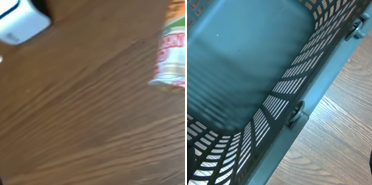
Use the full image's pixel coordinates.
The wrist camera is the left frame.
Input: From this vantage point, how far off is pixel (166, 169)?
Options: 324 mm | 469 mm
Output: 469 mm
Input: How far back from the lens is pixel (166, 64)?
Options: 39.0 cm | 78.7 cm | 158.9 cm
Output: 39.0 cm
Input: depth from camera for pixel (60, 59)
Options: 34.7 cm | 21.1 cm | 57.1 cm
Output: 57.1 cm
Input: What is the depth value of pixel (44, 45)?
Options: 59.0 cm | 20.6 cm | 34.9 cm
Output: 59.0 cm
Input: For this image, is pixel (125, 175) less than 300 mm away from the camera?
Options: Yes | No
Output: No
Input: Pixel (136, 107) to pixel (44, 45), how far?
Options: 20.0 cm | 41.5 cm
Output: 20.0 cm
